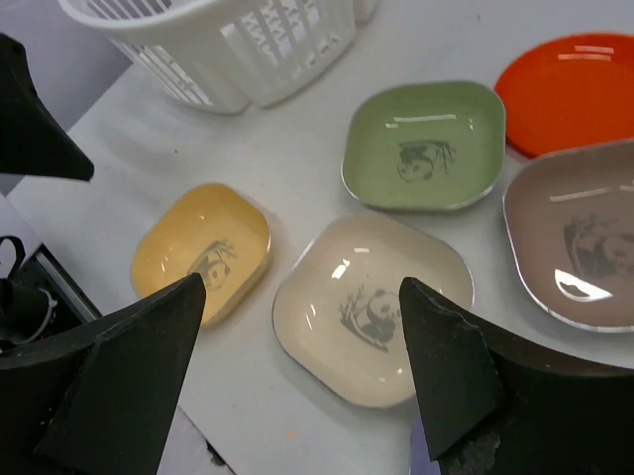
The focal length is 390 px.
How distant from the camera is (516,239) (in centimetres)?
31.4

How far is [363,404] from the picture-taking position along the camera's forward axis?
11.07 inches

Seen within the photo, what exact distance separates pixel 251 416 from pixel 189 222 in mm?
219

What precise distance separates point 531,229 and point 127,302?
41.6 cm

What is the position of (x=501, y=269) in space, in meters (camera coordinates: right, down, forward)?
(0.151, 0.021, 0.316)

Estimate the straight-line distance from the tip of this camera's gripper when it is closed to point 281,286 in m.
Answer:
0.190

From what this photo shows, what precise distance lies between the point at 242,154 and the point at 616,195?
37.9cm

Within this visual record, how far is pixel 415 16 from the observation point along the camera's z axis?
481 millimetres

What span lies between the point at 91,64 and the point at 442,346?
30.32 inches

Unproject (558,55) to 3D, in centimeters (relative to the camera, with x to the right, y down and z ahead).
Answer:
(23.6, -18.4, 37.5)

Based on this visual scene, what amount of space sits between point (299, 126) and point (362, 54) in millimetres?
123

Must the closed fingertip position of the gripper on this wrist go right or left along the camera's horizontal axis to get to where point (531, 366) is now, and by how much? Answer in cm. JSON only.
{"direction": "right", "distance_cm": 4.3}

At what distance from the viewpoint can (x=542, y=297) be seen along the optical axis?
297mm

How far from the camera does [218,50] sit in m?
0.402

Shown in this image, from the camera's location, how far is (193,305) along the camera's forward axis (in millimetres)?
136

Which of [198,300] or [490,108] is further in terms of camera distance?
[490,108]

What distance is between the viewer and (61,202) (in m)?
0.560

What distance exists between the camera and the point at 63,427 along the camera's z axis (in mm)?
68

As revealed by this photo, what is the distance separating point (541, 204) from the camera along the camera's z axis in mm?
328

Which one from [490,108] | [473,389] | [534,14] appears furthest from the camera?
[534,14]

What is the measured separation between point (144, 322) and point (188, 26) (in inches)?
14.04

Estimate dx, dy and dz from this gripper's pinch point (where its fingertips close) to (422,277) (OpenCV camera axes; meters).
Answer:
(0.097, 0.013, 0.186)

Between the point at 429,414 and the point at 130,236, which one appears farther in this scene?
the point at 130,236

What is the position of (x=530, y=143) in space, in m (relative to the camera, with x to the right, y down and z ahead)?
(0.192, -0.090, 0.347)

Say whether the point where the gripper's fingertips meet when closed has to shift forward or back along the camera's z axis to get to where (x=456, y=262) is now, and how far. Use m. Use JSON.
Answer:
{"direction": "forward", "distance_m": 0.166}

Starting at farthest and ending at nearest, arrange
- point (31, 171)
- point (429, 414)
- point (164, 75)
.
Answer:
1. point (164, 75)
2. point (31, 171)
3. point (429, 414)

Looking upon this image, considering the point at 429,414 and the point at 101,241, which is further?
the point at 101,241
